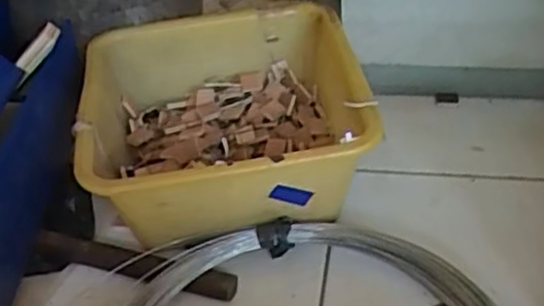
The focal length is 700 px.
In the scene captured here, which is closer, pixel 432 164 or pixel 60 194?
pixel 60 194

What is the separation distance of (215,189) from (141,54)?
240 mm

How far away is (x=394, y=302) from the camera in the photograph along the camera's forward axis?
24.14 inches

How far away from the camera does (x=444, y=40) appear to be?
78.6cm

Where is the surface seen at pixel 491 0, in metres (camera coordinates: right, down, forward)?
(0.234, -0.162, 0.751)

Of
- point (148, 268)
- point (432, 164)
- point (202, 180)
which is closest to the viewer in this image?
point (202, 180)

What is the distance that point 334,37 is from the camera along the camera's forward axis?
0.751 meters

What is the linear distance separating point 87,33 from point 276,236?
34.0cm

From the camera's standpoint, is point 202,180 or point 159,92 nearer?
point 202,180

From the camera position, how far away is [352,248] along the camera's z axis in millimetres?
647

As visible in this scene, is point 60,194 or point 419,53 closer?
point 60,194

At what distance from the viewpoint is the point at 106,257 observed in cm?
65.4

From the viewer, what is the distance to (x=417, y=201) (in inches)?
28.64

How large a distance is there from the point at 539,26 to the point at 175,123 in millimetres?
408

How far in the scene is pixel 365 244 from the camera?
639 millimetres

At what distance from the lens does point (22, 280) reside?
0.669 metres

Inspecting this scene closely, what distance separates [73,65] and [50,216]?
169mm

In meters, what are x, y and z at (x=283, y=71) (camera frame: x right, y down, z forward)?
(0.012, -0.091, 0.787)

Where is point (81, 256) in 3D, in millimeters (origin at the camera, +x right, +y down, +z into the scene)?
(-181, 98, 659)

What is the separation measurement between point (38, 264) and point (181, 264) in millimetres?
145

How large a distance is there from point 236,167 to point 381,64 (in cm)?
30.7

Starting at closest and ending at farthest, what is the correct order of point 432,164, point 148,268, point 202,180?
1. point 202,180
2. point 148,268
3. point 432,164

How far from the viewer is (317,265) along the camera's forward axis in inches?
25.39
